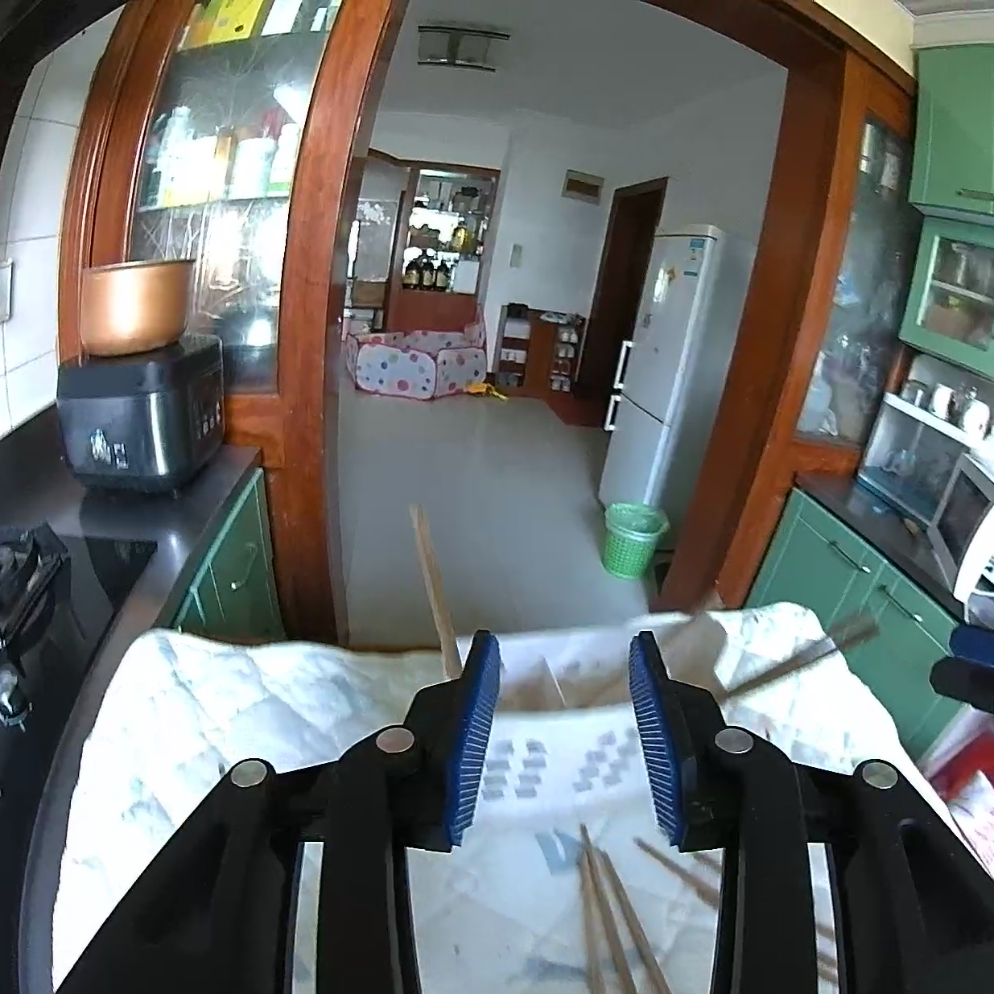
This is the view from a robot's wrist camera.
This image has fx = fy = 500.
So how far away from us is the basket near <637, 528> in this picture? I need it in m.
around 2.044 m
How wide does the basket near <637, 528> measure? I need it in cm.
around 21.3 cm
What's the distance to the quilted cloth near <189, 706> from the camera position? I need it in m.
around 0.314 m
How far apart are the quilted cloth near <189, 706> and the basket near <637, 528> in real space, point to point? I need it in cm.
around 184.4 cm
